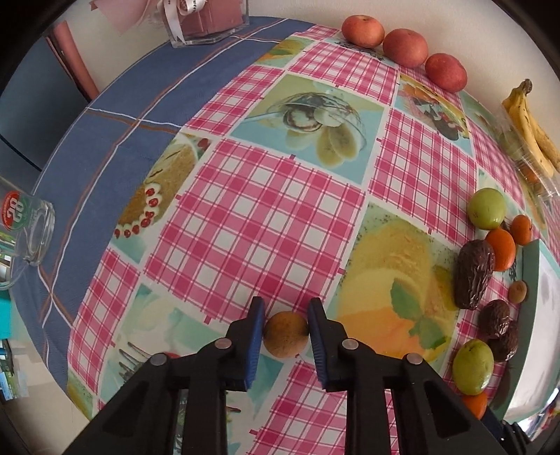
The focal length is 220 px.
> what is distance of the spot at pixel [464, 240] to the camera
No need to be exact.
6 inches
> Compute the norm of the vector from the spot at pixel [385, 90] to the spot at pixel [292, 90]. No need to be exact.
4 inches
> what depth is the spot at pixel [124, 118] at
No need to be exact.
7 inches
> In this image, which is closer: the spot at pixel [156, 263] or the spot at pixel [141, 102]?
the spot at pixel [156, 263]
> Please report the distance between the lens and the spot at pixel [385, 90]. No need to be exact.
7 inches
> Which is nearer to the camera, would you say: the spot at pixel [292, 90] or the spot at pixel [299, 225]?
the spot at pixel [299, 225]
